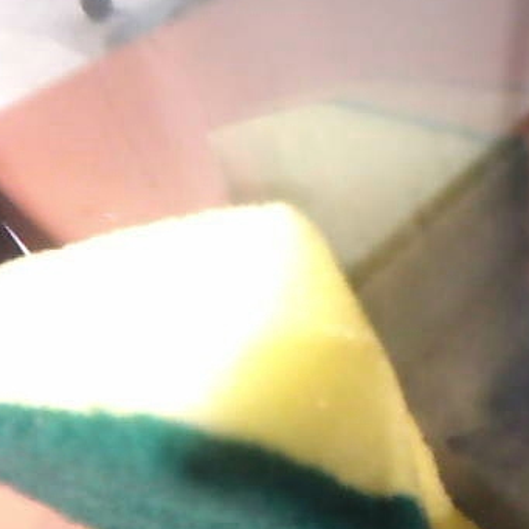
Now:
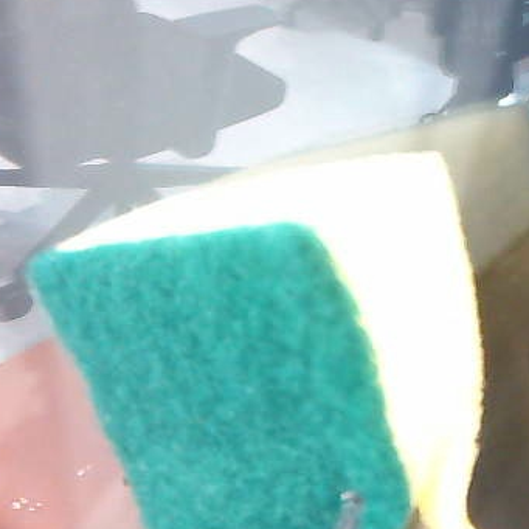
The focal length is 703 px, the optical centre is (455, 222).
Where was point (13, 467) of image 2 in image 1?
[66, 176]
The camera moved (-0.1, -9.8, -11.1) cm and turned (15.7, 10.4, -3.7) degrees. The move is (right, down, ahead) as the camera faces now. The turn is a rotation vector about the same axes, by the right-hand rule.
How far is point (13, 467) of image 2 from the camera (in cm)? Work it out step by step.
Match in image 1: (66, 176)
Lens distortion: small
Corrected for the turn = (66, 176) rotated by (-15.7, -10.4, 3.7) degrees = (-132, 344)
Parallax in x = -132 − 13 = -145 px
Pixels from centre = -132 − 455 = -587 px
Depth = (focal length × move right − pixels from centre × move ahead) / parallax = (703 × (-0.1) − (-587) × (-11.1)) / (-145) = (-70.3 − 6515.7) / (-145) = -6586 / (-145) = 45.4 cm
